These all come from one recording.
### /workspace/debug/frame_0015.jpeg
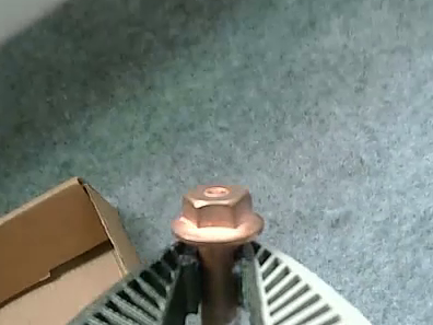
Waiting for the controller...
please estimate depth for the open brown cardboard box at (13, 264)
29.7 cm.
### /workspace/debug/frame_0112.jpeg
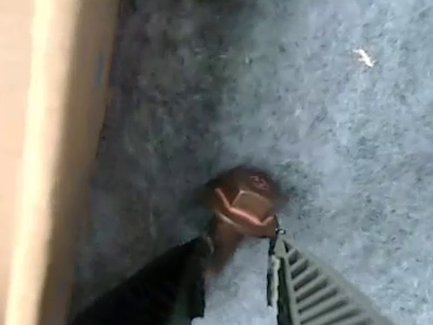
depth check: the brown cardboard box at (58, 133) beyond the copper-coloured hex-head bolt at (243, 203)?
No.
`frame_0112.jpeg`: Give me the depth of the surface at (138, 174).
12.6 cm.
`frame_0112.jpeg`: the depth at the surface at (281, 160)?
12.6 cm.
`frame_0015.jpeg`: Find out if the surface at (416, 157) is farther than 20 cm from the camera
Yes.
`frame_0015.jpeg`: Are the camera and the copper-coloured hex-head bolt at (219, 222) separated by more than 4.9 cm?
Yes.
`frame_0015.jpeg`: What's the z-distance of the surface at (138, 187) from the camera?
33.5 cm.
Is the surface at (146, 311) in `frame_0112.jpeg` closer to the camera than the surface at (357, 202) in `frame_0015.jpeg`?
Yes.
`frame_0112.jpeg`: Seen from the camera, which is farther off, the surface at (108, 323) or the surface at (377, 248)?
The surface at (377, 248).
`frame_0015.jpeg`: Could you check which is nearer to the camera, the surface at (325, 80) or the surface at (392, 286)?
The surface at (392, 286).
